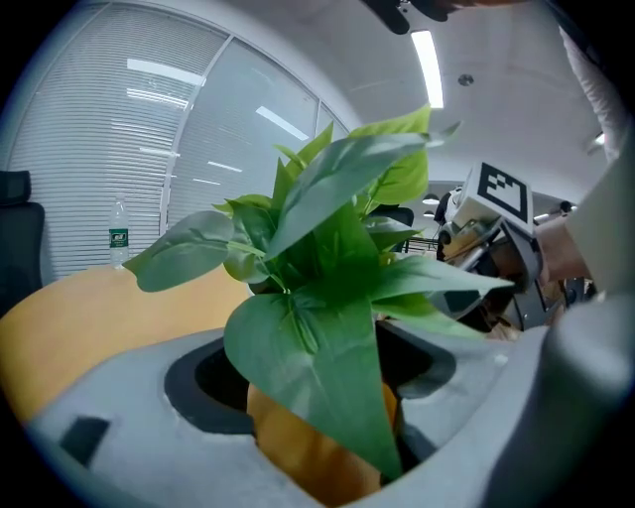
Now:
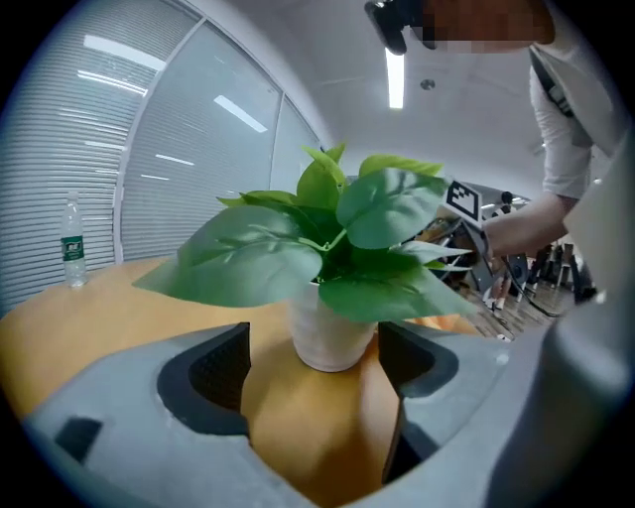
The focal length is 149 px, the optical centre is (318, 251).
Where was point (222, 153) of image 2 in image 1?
[263, 160]
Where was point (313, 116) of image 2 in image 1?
[353, 121]
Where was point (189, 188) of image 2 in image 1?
[231, 192]
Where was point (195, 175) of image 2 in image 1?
[238, 181]
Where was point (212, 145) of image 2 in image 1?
[253, 153]
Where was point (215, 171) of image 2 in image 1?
[256, 177]
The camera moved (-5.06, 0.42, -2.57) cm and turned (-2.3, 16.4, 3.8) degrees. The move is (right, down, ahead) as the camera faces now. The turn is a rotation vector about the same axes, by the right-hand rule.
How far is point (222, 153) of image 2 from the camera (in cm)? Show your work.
Same point in image 1: (263, 160)
Lens distortion: too large to triangulate
Depth: about 80.0 cm
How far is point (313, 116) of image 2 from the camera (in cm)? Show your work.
Same point in image 1: (353, 121)
Lens distortion: too large to triangulate
Depth: about 185.9 cm
